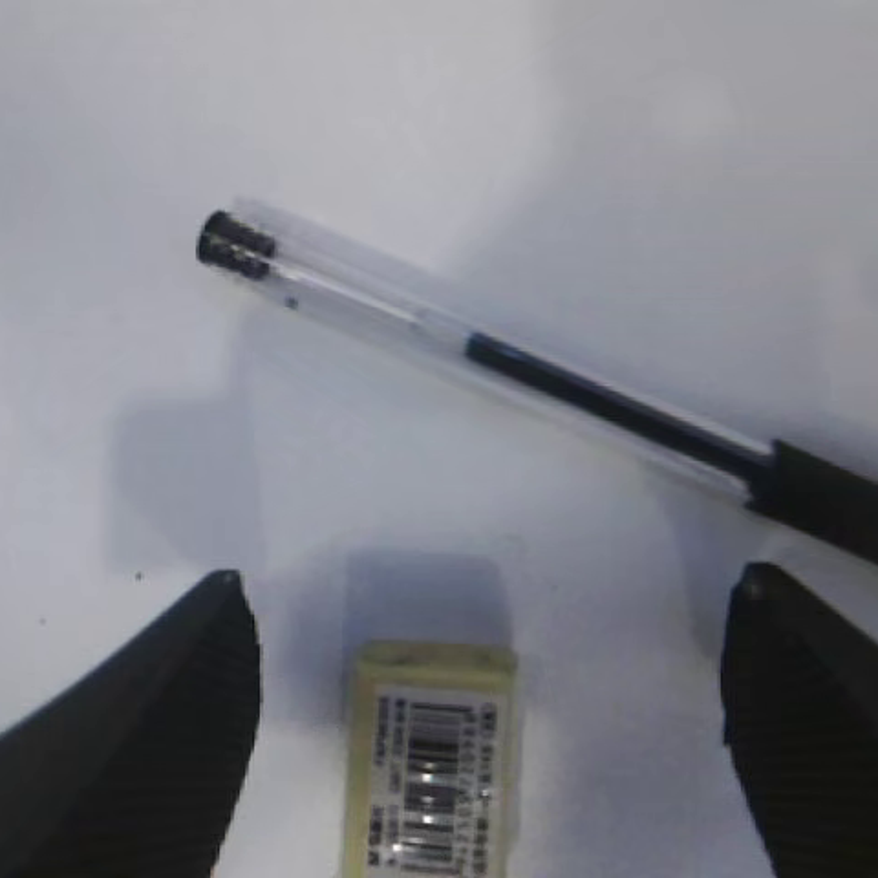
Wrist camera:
Input: Tell the distance of the fingers tips to the eraser seen at (430, 758).
Output: 2.2 centimetres.
Input: Tell the distance of the fingers tips to the pen seen at (635, 412).
Output: 3.2 centimetres.
